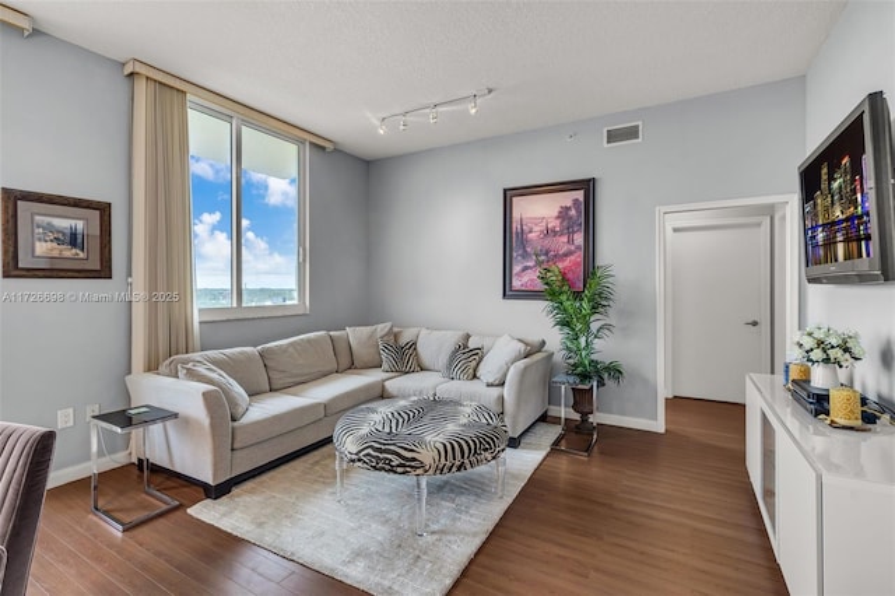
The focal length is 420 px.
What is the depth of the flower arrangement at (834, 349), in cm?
194.9
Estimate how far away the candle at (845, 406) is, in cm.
167.8
